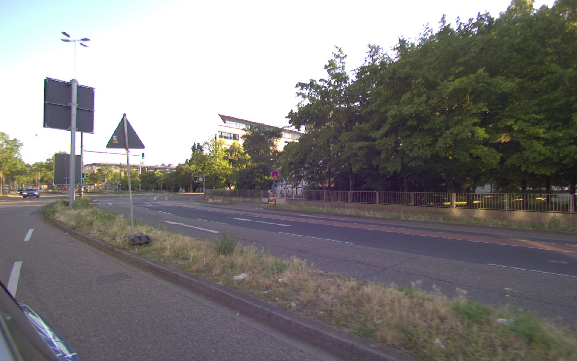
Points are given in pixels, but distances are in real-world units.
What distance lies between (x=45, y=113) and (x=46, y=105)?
0.44 m

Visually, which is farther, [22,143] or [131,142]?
[22,143]

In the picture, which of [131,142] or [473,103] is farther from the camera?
[473,103]

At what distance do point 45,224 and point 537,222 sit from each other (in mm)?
19781

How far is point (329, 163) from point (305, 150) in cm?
229

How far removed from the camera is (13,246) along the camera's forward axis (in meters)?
7.63

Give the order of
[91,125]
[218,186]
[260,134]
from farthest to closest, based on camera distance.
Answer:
1. [218,186]
2. [260,134]
3. [91,125]

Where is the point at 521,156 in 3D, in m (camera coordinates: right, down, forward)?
(10.68, -1.02, 13.48)

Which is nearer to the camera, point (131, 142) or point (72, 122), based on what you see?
point (131, 142)

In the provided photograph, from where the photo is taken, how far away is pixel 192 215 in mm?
16887

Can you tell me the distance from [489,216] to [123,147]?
17.0 meters

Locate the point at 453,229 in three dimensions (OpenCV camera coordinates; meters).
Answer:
(6.74, 1.95, 11.97)

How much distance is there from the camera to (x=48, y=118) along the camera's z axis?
657 inches

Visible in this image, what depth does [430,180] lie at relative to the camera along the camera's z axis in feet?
76.8

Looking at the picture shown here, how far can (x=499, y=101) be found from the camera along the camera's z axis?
14.8 metres

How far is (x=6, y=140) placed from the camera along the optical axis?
52497 mm

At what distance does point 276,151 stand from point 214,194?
11667 millimetres

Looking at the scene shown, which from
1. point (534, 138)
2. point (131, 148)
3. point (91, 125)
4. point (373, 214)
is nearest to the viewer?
point (131, 148)

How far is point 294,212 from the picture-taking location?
67.6 feet

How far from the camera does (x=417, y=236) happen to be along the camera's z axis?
9.84 m

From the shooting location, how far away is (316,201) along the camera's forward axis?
81.5 feet

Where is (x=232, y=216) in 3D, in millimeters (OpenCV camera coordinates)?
(-2913, 2012, 16865)

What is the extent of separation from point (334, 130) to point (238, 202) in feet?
55.2
